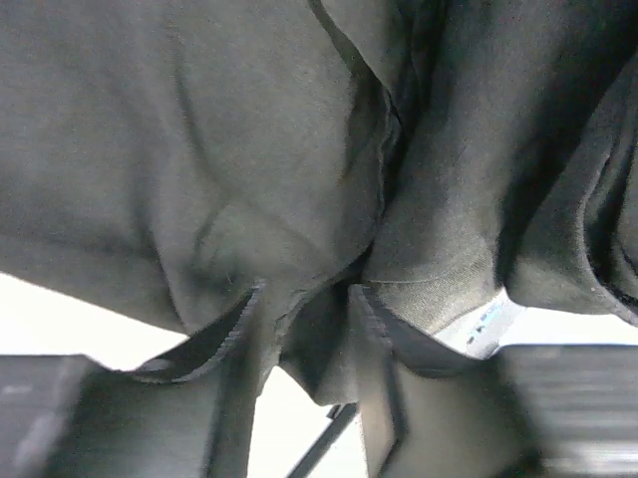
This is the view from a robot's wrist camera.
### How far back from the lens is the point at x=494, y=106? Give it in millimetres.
104mm.

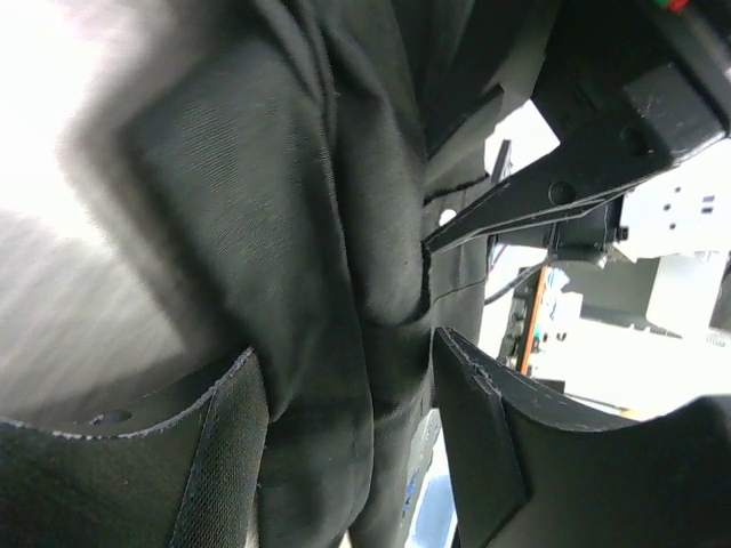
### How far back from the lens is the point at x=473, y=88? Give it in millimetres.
150mm.

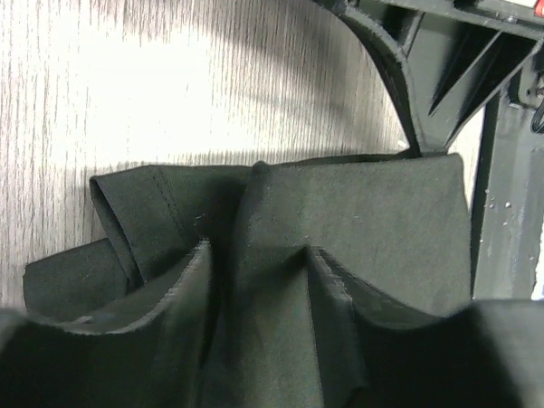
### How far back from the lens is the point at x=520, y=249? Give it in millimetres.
356mm.

